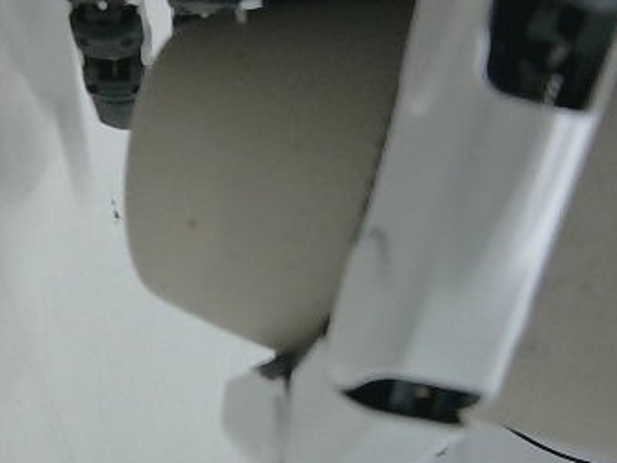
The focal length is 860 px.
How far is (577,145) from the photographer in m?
0.079

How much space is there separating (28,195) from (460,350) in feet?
0.598

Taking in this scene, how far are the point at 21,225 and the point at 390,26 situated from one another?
0.533 ft

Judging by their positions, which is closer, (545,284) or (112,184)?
(545,284)

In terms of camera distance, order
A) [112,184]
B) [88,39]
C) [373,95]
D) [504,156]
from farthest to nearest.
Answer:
[112,184] > [88,39] > [373,95] > [504,156]

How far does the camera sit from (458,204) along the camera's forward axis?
0.080 meters

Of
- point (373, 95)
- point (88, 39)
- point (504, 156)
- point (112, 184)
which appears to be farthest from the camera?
point (112, 184)

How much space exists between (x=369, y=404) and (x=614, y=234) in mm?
30

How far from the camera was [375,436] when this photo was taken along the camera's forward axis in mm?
92

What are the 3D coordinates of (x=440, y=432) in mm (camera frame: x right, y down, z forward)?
(13, 21, 90)

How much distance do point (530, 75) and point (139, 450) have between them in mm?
326

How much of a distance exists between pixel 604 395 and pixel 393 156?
1.49 inches

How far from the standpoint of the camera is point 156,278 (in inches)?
4.64

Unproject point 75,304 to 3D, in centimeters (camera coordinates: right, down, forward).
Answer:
(-7.8, 2.5, 28.0)

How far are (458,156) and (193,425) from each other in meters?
0.412

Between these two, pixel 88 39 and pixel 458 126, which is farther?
pixel 88 39

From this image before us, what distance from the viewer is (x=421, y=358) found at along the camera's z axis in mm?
85

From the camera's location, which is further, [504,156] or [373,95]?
[373,95]

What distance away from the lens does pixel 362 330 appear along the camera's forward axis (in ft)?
0.286

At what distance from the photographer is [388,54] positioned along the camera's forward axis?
0.101 metres

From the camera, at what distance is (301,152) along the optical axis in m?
0.102

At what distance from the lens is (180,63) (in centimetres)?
11.2

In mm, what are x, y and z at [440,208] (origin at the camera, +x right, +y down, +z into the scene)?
(12, -2, 80)
